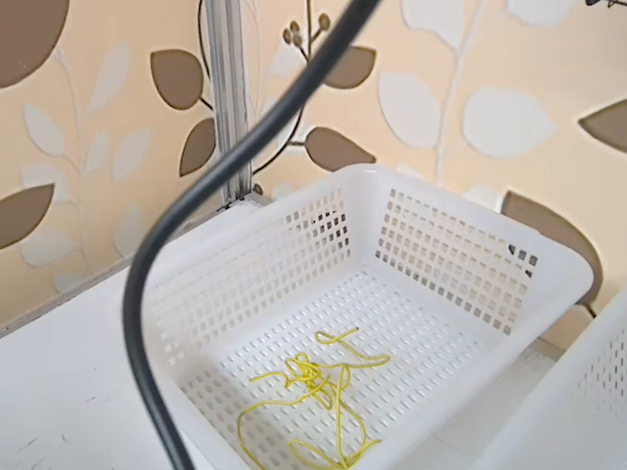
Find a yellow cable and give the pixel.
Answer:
(306, 374)

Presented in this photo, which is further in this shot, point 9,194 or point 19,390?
point 9,194

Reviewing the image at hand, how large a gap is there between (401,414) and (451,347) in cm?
9.6

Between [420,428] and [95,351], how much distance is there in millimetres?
350

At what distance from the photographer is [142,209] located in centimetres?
76.8

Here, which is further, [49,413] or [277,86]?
[277,86]

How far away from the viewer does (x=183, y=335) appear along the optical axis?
1.767 ft

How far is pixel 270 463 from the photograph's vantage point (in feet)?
1.549

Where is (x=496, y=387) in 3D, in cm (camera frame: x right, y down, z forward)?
(15.7, 12.8, 55.1)

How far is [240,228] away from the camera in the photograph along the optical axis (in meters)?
0.561

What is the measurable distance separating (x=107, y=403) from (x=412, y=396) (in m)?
0.280

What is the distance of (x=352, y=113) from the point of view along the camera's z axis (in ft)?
2.219

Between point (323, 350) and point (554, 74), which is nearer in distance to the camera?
point (554, 74)

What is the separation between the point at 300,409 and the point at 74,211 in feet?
1.230

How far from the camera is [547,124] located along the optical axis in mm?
540

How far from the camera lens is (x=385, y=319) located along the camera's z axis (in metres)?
0.610

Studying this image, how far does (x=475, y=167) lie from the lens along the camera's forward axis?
601mm

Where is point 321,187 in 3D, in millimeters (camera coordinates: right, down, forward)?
(4, -47, 626)
